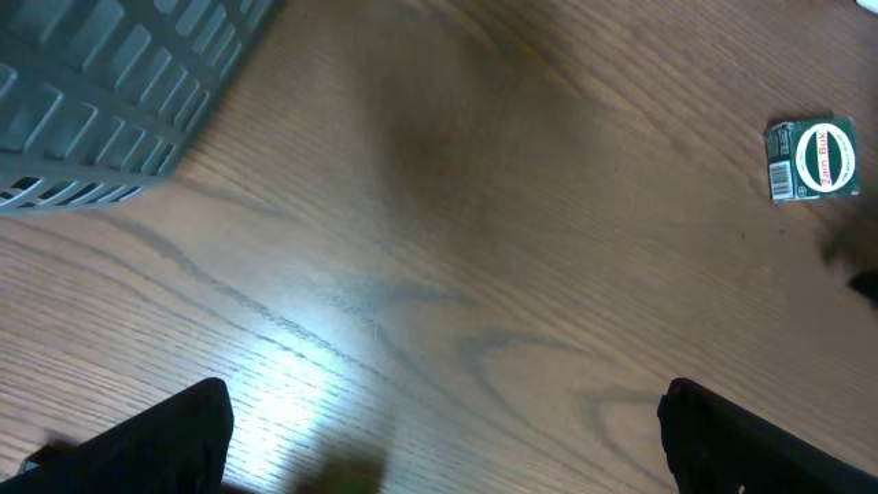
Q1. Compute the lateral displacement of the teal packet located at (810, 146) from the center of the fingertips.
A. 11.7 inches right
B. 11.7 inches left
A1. A. 11.7 inches right

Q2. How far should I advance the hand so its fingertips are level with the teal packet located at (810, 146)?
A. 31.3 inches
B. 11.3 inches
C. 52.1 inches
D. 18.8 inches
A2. B. 11.3 inches

